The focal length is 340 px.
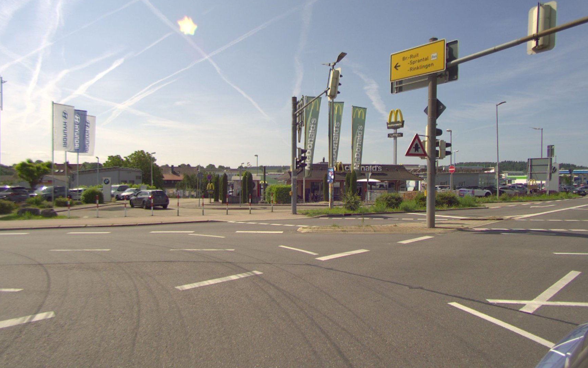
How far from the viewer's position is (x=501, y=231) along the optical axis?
35.0ft

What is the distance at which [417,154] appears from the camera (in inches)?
451

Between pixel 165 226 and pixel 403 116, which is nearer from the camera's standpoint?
pixel 165 226

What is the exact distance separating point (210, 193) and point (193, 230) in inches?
814

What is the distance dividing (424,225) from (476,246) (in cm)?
366

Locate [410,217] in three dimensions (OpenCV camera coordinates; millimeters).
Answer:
(5454, 1494, 15900)

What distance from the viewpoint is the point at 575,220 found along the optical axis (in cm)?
1368

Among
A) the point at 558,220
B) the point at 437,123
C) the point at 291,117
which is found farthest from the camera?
the point at 291,117

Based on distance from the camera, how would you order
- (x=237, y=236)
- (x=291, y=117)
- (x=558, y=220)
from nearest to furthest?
1. (x=237, y=236)
2. (x=558, y=220)
3. (x=291, y=117)

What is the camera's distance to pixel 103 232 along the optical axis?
40.1 feet

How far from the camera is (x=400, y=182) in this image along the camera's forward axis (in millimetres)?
42953

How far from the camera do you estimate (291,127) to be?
18.3m

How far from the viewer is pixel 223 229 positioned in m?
12.4

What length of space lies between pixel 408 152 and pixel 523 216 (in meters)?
8.06

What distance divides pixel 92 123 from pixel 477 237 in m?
32.8

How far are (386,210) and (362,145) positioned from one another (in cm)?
1485

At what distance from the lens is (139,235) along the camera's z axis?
10944 millimetres

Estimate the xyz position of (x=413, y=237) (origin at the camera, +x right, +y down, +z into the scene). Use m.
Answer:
(3.37, 1.46, 9.60)

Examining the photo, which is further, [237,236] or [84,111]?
[84,111]

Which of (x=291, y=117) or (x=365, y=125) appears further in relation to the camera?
(x=365, y=125)

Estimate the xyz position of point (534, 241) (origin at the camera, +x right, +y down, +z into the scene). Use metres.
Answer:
(6.17, 1.42, 8.80)

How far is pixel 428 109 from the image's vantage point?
466 inches

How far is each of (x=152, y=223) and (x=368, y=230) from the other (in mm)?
9410
